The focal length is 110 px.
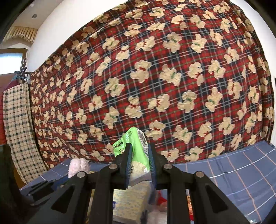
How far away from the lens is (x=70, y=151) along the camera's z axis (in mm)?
564

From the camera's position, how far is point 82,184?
0.05 metres

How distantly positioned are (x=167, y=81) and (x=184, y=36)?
0.633ft

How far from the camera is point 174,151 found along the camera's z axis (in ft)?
1.24

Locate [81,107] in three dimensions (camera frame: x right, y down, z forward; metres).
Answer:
(-0.254, -0.051, 0.418)

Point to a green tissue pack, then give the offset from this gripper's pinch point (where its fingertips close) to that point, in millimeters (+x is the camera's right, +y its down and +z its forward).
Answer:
[136, 143], offset (-5, -6, -2)

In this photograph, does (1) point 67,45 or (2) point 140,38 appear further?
(1) point 67,45

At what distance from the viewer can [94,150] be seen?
1.507 ft

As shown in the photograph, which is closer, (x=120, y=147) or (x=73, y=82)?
(x=120, y=147)

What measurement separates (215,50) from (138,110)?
377 mm

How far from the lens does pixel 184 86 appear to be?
312mm

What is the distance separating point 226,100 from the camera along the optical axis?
0.28 meters

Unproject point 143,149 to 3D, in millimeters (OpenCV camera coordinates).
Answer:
(5, 36, 121)

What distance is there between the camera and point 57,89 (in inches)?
18.33

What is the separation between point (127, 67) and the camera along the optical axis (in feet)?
1.08

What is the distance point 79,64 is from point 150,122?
426 millimetres

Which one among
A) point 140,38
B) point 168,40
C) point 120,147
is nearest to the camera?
point 120,147

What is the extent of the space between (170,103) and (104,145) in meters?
0.32
